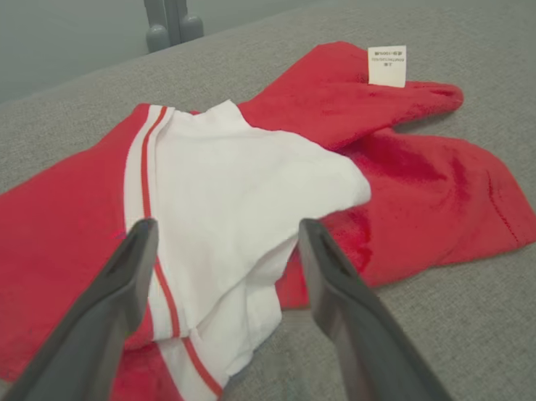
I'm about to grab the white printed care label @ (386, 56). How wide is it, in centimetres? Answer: Approx. 2.5 cm.
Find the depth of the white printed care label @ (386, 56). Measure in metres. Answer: Approx. 0.241 m.
